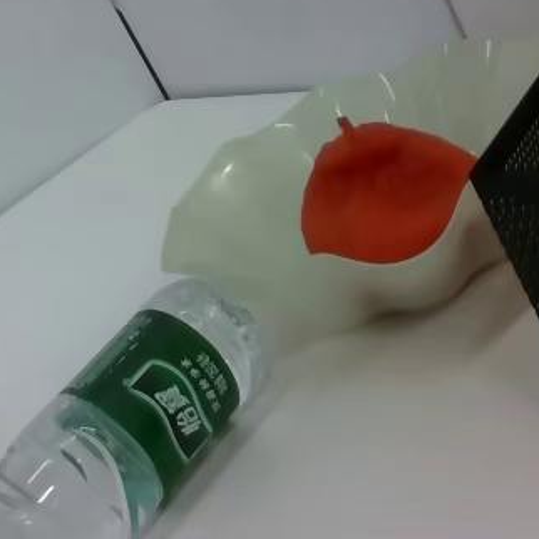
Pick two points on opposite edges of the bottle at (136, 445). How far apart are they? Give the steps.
True span ≈ 5.8 cm
Edges: (66, 389), (181, 481)
Span in the image = √((181 - 66)² + (481 - 389)²) = 147 px
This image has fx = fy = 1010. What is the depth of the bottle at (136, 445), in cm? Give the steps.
Distance from the camera = focal length × true span / span in the image = 1010 × 5.8 / 147 = 39.9 cm
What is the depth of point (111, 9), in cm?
96.9
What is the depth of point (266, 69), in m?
0.825
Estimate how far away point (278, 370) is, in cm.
46.3
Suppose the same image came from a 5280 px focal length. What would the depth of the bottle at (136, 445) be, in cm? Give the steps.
Distance from the camera = focal length × true span / span in the image = 5280 × 5.8 / 147 = 208.3 cm
